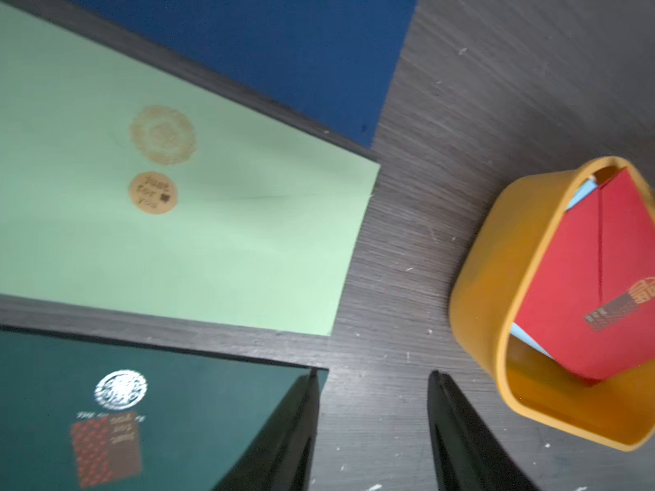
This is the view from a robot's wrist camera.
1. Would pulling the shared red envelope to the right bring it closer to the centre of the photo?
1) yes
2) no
2
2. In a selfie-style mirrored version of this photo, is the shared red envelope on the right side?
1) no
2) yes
1
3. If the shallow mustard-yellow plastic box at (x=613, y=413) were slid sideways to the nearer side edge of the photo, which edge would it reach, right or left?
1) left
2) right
2
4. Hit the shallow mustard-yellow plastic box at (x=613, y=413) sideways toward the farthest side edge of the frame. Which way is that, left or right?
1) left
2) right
1
